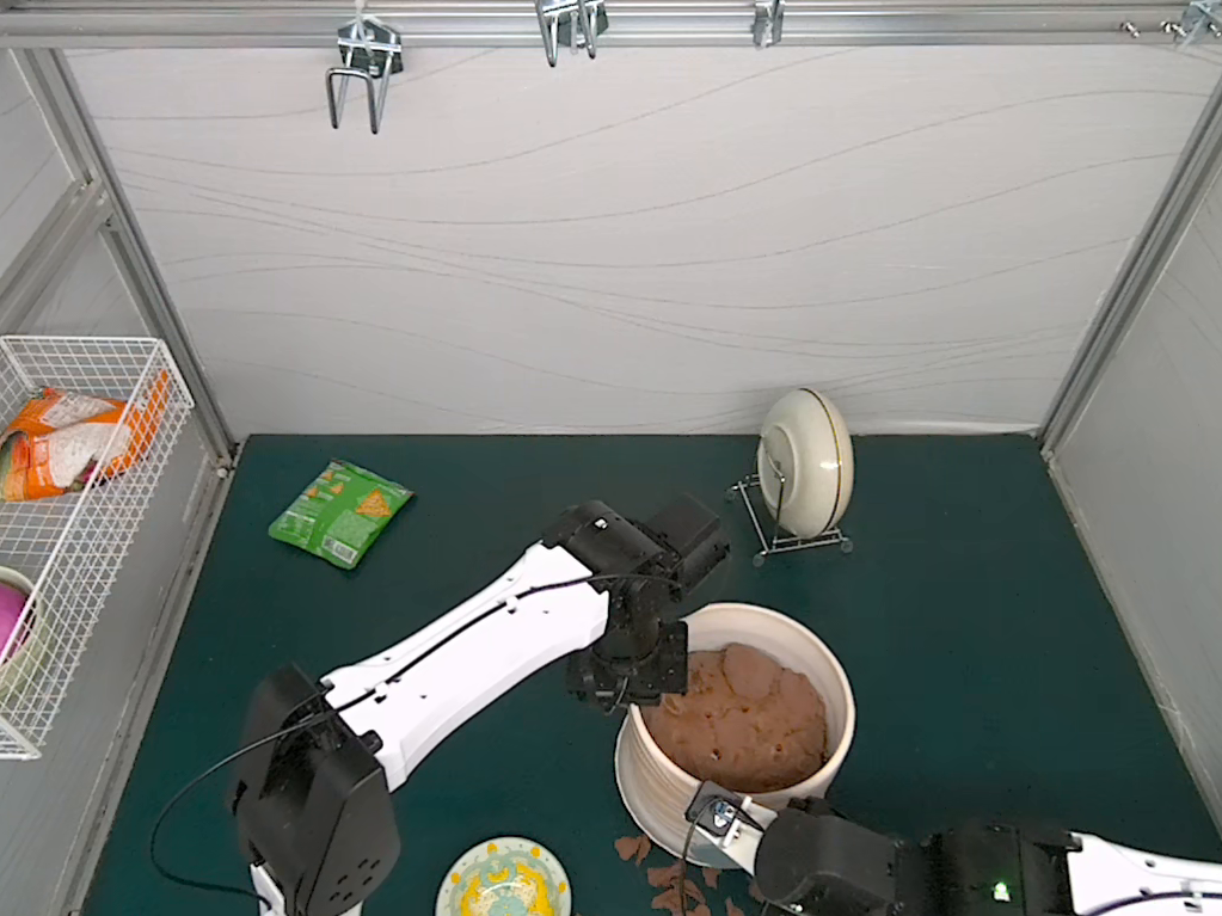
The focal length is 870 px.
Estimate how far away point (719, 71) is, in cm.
87.3
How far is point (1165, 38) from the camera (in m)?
0.808
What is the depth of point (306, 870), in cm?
47.7
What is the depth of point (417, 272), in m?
1.075
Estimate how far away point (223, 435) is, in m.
1.237
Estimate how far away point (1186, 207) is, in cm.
97.2
